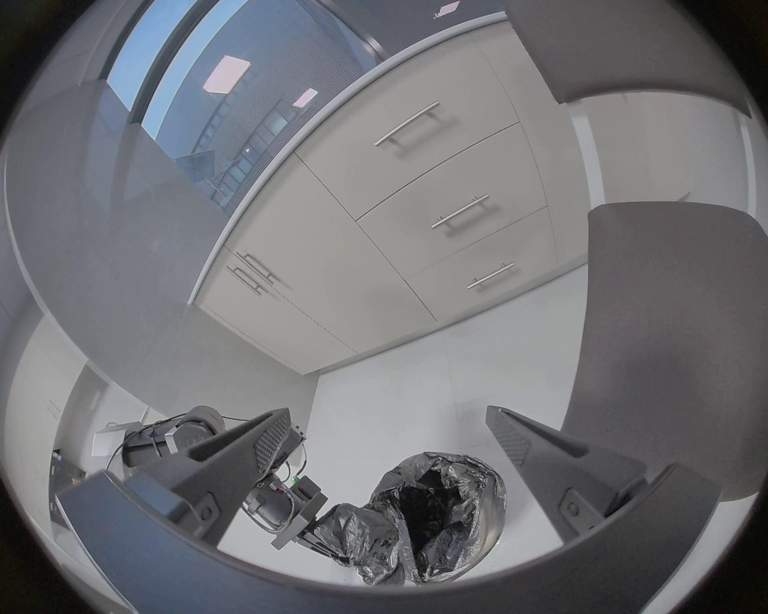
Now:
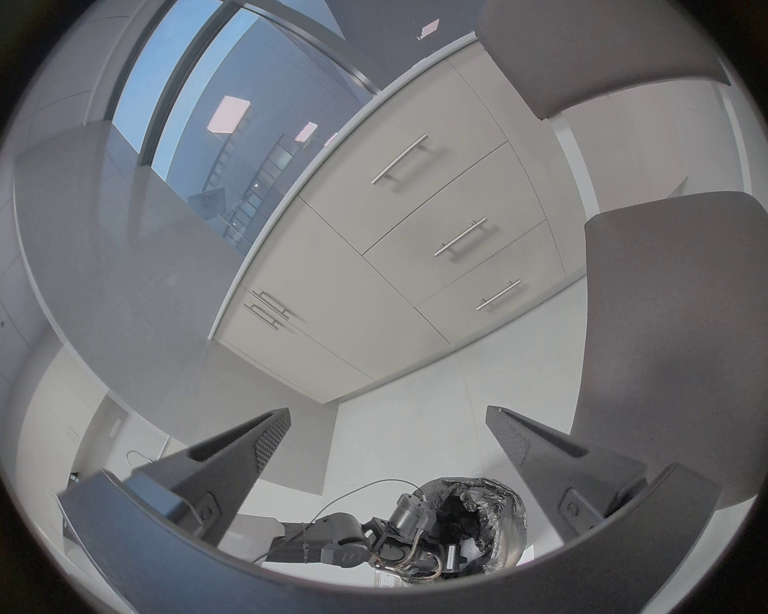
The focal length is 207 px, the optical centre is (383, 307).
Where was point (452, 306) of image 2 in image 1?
[443, 282]
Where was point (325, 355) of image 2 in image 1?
[309, 325]
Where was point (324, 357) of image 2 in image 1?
[308, 327]
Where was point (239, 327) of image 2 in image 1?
[220, 292]
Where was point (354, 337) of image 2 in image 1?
[340, 308]
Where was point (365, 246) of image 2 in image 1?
[360, 211]
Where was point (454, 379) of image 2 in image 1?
[437, 357]
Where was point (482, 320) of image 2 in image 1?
[471, 300]
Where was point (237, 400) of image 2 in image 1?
[216, 369]
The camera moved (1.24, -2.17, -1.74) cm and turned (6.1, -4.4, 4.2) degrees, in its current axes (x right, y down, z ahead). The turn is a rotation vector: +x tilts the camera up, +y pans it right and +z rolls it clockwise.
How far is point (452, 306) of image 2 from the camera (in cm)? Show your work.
Match in image 1: (443, 282)
Lens distortion: small
Without the rotation = (443, 282) rotated by (-6.1, 4.4, -4.2) degrees = (459, 299)
Disparity in x = 459 - 452 = 7 px, too small to triangulate
Depth: about 61.7 cm
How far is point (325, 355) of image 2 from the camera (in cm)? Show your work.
Match in image 1: (309, 325)
Lens distortion: small
Without the rotation = (309, 325) rotated by (-6.1, 4.4, -4.2) degrees = (328, 352)
Disparity in x = 328 - 325 = 3 px, too small to triangulate
Depth: about 79.8 cm
